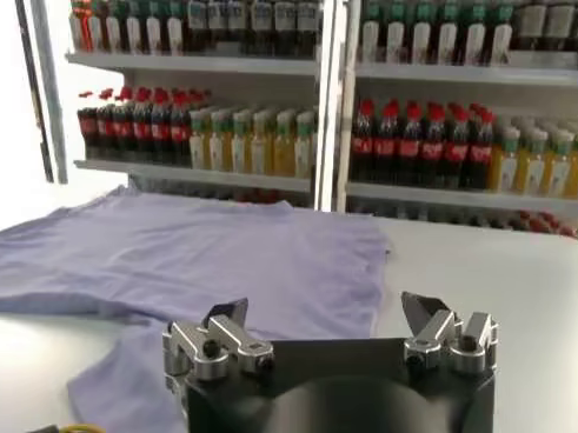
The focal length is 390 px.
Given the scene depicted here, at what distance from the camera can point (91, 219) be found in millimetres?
491

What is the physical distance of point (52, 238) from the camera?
0.450 m

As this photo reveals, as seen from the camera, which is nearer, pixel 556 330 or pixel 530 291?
pixel 556 330

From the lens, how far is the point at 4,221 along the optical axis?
0.479m

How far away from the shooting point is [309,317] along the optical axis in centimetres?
33.1

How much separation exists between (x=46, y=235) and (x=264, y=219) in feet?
0.803

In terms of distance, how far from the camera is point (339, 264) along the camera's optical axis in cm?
40.5

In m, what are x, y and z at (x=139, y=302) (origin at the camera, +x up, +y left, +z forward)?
(-0.074, 0.127, 0.342)

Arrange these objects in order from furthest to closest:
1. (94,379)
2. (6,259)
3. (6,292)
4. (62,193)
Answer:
(62,193) → (6,259) → (6,292) → (94,379)

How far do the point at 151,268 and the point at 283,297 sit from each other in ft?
0.451

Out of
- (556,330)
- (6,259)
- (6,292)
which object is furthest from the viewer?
(6,259)

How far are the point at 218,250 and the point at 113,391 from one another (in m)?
0.186

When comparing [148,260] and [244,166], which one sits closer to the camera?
[148,260]

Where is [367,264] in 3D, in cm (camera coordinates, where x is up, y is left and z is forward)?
(-5.0, -8.3, 40.4)

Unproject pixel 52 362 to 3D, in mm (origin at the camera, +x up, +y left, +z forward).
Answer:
(-105, 169, 289)

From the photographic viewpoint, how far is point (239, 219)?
1.616 feet

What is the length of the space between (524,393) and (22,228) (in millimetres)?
523

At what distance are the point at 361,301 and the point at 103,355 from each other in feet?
0.696

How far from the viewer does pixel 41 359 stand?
0.291 m

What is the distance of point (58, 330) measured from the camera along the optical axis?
1.045ft

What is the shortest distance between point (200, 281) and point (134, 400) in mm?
133

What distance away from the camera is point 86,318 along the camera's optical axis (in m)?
0.332

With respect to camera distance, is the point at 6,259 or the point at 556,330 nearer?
the point at 556,330
